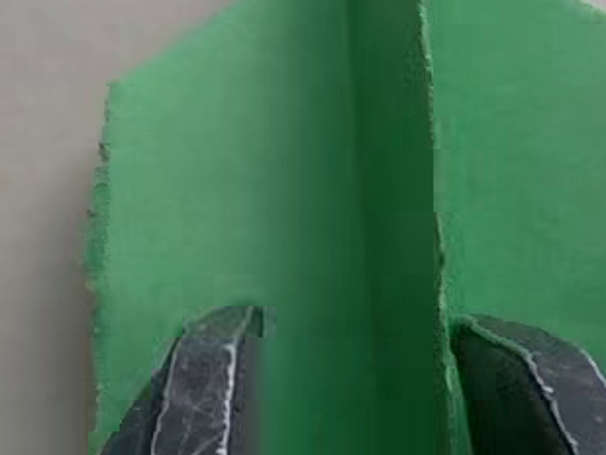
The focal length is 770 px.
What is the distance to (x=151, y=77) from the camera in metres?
0.122

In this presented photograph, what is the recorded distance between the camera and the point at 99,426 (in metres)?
0.103

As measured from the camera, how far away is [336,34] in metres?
0.130

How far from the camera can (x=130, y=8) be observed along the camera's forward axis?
0.134 m

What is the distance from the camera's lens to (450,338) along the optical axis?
9.8 cm

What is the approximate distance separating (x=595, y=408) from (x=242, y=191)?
62 millimetres

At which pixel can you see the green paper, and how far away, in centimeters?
[561, 224], 11.8 centimeters

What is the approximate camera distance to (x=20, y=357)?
0.108 metres

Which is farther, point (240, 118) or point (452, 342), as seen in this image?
point (240, 118)

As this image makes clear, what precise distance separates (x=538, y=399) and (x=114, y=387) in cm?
5.8

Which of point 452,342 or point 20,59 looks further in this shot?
point 20,59

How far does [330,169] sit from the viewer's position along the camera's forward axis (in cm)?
12.1

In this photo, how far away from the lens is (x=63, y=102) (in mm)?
125

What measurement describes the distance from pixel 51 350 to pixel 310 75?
0.059 metres

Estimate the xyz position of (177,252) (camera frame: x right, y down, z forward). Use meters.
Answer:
(-0.018, 0.004, 0.112)

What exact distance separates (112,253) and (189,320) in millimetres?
15

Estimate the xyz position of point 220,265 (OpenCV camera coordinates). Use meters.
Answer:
(-0.012, 0.006, 0.112)
